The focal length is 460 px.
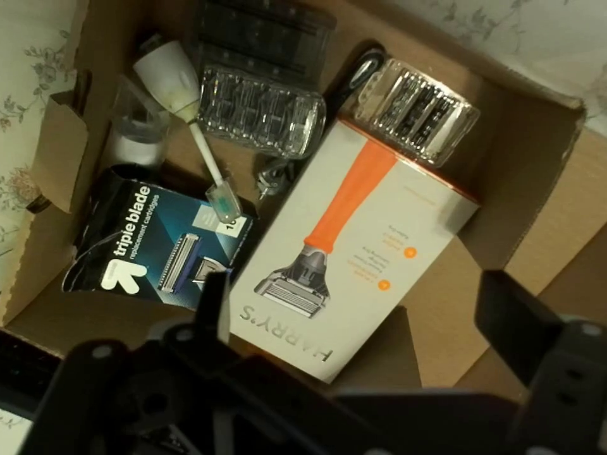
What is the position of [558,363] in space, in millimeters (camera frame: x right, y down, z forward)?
(53, 28, 100)

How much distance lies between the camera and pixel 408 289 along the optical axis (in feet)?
1.122

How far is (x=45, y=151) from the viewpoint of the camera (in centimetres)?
24.6

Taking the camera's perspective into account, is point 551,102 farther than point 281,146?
No

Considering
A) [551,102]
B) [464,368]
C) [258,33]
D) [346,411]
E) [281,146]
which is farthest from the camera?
[464,368]

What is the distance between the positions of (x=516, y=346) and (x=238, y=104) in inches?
9.25

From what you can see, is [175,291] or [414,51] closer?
[414,51]

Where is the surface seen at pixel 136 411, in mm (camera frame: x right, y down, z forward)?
(-40, 44, 108)

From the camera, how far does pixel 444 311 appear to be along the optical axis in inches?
15.09

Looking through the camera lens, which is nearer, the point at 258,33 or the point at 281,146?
the point at 258,33

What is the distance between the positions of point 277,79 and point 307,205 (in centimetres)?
8.6

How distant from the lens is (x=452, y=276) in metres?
0.371

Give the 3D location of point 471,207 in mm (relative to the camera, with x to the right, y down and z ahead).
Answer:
(110, -13, 315)

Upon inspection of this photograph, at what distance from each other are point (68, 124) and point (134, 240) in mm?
113

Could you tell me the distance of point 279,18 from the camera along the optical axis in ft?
0.953

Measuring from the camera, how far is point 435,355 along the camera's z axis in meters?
0.400

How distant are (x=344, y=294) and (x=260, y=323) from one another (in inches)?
2.71

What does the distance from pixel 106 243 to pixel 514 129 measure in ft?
0.923

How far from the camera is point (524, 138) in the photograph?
0.285 m

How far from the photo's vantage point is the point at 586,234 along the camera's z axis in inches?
13.78

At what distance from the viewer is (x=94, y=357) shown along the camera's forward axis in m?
0.099

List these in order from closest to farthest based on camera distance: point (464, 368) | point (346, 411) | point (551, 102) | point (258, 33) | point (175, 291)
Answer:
point (346, 411), point (551, 102), point (258, 33), point (175, 291), point (464, 368)

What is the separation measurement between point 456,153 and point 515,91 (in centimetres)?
5.5
